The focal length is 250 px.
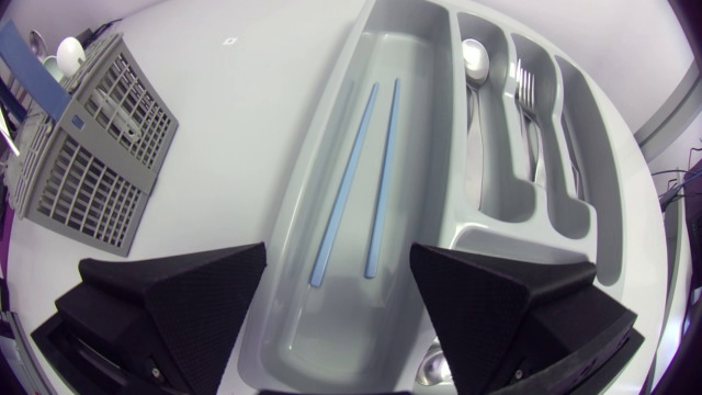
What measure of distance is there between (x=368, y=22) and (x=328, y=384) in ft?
0.897

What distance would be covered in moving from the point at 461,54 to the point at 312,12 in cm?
23.0

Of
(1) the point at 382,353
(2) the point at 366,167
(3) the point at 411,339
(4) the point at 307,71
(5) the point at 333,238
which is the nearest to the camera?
(3) the point at 411,339

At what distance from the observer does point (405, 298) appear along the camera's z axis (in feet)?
0.438

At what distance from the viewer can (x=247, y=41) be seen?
0.865 ft

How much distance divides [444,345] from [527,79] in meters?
0.288

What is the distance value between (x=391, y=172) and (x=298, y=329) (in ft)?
0.412

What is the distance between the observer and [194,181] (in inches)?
7.19

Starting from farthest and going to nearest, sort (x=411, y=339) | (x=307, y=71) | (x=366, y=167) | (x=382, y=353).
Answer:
1. (x=307, y=71)
2. (x=366, y=167)
3. (x=382, y=353)
4. (x=411, y=339)

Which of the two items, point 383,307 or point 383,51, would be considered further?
point 383,51

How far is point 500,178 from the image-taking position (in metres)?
0.169

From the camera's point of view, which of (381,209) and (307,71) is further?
(307,71)

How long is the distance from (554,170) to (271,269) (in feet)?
0.788

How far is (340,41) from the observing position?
25.3 centimetres

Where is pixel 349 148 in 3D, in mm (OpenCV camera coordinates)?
(6, -27, 188)

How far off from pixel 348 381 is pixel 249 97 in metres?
0.246

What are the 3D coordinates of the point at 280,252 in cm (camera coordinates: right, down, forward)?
(-3.0, 3.4, 11.9)

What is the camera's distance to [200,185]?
181 millimetres

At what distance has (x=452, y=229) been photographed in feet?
0.385

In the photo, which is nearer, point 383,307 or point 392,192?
point 383,307

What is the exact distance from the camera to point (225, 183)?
18.1cm

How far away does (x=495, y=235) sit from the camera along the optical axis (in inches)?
4.66

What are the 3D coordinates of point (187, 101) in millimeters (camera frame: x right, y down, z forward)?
(-167, -91, 223)
